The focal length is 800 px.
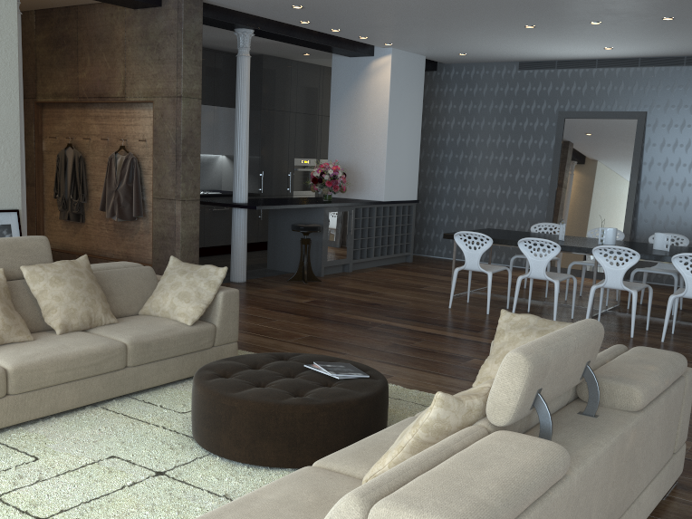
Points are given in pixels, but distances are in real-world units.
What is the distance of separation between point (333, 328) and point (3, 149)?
3121mm

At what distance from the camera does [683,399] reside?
378 centimetres

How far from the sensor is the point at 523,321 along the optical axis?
166 inches

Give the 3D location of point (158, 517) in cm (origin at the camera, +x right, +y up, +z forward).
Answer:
(-77, -107, 327)

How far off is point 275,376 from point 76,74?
5.80 meters

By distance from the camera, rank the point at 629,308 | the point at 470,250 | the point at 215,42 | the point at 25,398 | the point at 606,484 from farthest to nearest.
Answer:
the point at 215,42, the point at 629,308, the point at 470,250, the point at 25,398, the point at 606,484

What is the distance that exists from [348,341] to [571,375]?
3.87 meters

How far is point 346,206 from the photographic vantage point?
10548 millimetres

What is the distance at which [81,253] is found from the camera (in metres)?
9.12

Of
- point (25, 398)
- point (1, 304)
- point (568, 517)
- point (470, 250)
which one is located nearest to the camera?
point (568, 517)

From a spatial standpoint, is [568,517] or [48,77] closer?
[568,517]

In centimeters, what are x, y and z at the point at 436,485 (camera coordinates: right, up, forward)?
(23, -58, 206)

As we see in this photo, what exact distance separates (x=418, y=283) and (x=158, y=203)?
3515 mm

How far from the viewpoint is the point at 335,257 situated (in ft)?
34.3

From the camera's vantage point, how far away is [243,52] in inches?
362

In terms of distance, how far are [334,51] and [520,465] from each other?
9171 mm

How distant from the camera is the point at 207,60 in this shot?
11.8 meters

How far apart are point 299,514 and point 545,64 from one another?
33.6 feet

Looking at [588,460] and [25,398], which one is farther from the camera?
[25,398]

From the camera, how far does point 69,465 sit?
148 inches

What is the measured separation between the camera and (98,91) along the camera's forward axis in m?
8.58

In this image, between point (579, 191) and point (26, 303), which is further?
point (579, 191)

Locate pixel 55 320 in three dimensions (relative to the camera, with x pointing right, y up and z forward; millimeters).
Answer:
(-1752, -366, 4802)
